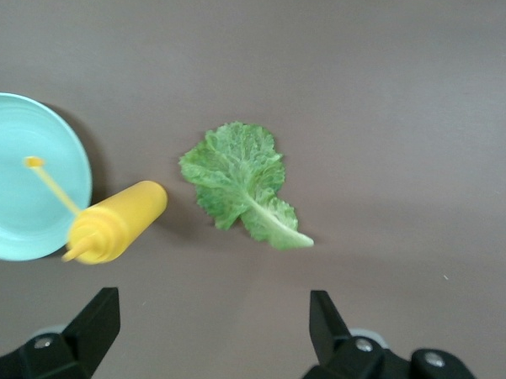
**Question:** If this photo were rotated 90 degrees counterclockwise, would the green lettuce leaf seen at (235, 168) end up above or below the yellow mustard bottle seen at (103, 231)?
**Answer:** above

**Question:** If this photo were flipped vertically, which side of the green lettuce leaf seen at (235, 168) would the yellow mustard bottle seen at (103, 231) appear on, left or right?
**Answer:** left

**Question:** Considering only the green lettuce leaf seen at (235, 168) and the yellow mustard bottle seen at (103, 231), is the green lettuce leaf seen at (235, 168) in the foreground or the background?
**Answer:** the background

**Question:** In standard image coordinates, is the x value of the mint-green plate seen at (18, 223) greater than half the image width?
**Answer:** no

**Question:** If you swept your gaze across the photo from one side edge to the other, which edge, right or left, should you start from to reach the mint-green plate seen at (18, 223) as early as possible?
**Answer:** left

